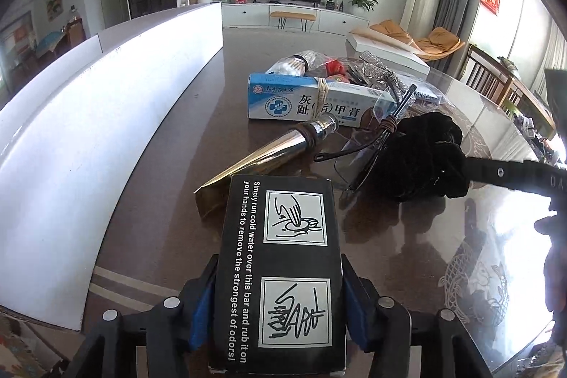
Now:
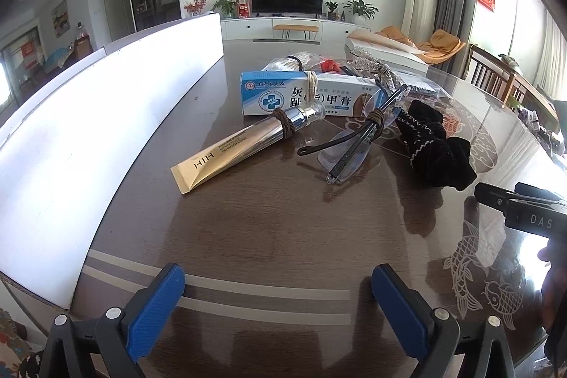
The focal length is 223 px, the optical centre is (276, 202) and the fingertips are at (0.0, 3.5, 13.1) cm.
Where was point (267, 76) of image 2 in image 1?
[276, 81]
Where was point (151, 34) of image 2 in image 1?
[151, 28]
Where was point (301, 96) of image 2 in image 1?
[310, 104]
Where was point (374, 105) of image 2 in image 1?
[383, 117]
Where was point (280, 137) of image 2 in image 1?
[300, 150]
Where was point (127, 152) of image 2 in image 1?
[127, 159]
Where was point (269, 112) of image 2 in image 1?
[276, 118]
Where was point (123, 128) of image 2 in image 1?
[122, 133]
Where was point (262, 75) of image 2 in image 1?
[271, 79]
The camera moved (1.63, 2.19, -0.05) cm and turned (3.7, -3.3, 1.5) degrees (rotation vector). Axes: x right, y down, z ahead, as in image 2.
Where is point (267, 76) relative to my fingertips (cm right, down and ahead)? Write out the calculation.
In image 1: (276, 81)
Lens distortion: too large to triangulate
Estimated depth ≈ 18.0 cm
Right of the camera ≈ -0.8 cm
Down from the camera ≈ -11.5 cm
From the fingertips = (right, down, depth) − fingertips = (-0.8, -11.5, 18.0) − (0.0, 3.5, 13.1) = (-0.8, -15.0, 4.9) cm
Between the fingers? no
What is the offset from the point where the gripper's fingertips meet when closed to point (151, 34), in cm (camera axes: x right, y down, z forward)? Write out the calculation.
In image 1: (151, 28)
Lens distortion: too large to triangulate
Estimated depth ≈ 14.8 cm
Right of the camera ≈ -12.5 cm
Down from the camera ≈ -16.8 cm
From the fingertips = (right, down, depth) − fingertips = (-12.5, -16.8, 14.8) − (0.0, 3.5, 13.1) = (-12.5, -20.3, 1.7) cm
Between the fingers? no
